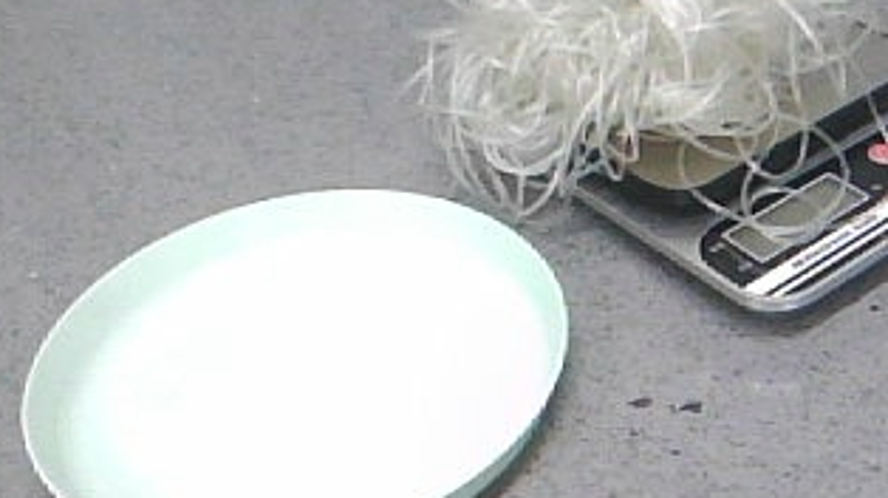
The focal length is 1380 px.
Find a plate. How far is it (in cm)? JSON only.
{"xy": [306, 374], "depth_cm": 48.7}
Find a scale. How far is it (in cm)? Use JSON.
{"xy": [779, 219], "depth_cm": 49.7}
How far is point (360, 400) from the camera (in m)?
0.475
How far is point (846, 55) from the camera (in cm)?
53.8
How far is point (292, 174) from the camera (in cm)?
58.8
